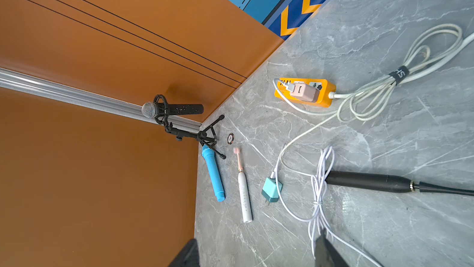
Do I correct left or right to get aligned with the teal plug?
right

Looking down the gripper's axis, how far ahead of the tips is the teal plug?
about 303 mm

